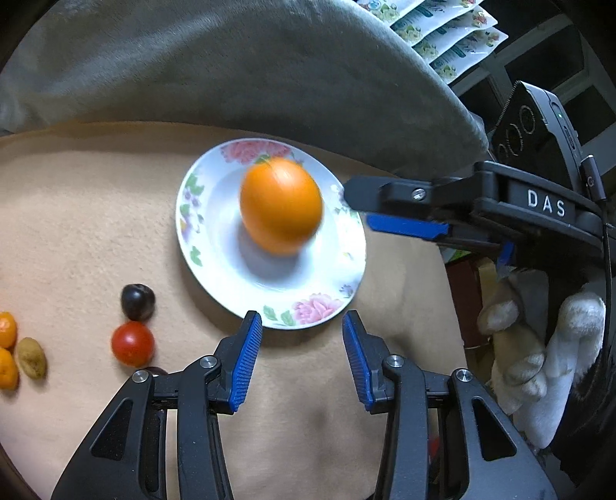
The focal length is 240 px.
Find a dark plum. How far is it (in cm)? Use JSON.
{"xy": [138, 302], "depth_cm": 12.2}
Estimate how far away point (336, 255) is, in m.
0.229
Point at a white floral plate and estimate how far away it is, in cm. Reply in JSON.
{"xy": [216, 239], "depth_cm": 17.6}
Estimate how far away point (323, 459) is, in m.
0.157
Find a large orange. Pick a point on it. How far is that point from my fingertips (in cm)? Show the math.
Where the fingertips would meet: at (303, 317), depth ~ 13.1 cm
Large orange: at (280, 205), depth ~ 14.6 cm
Forward = object depth - fingertip depth = 14.6 - 13.1 = 1.5 cm
Right of the fingertips ~ -1.4 cm
Down from the fingertips ~ -6.6 cm
Straight-line distance = sqrt(forward**2 + right**2 + down**2) = sqrt(1.5**2 + (-1.4)**2 + (-6.6)**2) = 6.9 cm
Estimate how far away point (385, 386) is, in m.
0.068
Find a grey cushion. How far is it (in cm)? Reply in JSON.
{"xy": [269, 77], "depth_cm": 16.1}
